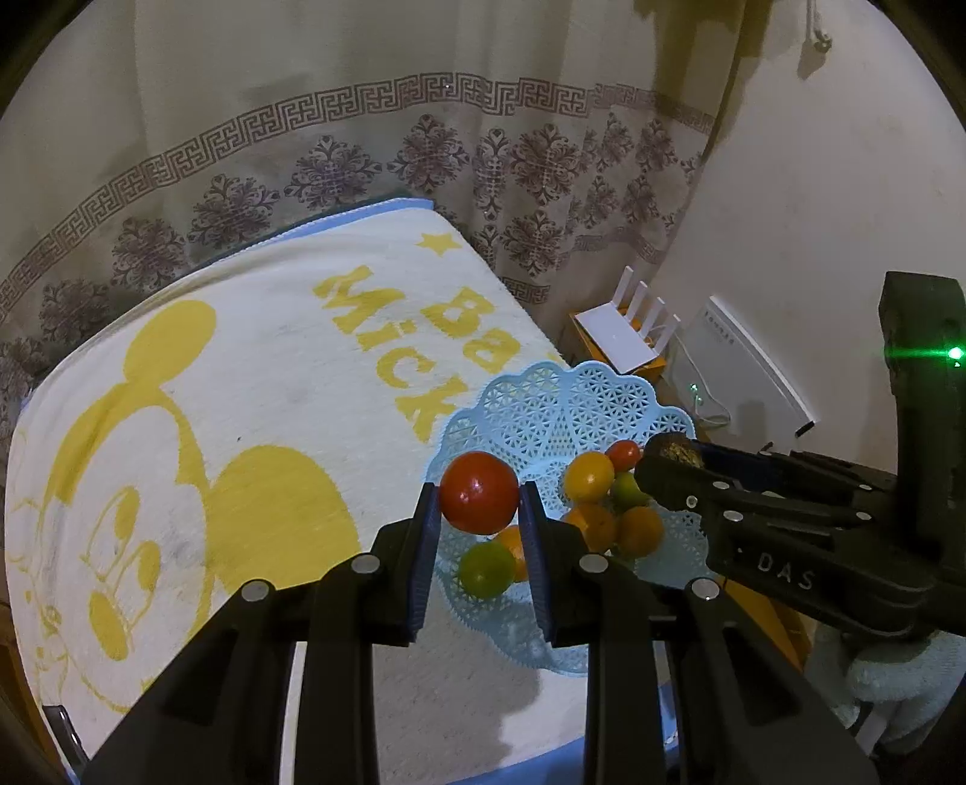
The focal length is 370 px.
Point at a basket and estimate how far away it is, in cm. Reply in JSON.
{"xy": [544, 415], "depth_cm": 28.2}
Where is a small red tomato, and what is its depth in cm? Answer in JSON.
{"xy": [477, 486], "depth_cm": 11.3}
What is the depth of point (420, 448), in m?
0.283
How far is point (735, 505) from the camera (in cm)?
10.1
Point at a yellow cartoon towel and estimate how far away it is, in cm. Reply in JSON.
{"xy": [243, 429], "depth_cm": 28.1}
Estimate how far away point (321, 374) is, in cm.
31.2
